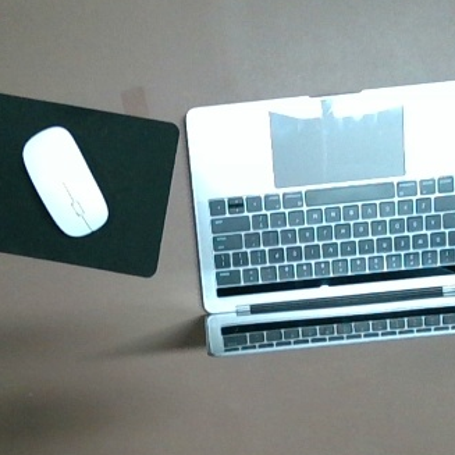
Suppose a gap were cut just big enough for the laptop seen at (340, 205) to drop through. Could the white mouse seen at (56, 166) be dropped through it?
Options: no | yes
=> yes
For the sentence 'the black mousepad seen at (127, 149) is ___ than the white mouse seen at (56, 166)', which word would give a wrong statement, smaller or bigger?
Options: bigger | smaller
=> smaller
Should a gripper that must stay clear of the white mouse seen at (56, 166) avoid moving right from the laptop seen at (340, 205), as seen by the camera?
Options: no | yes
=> no
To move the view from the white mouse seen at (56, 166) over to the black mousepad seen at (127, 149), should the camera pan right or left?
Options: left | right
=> right
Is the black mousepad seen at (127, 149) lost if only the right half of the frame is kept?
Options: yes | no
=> yes
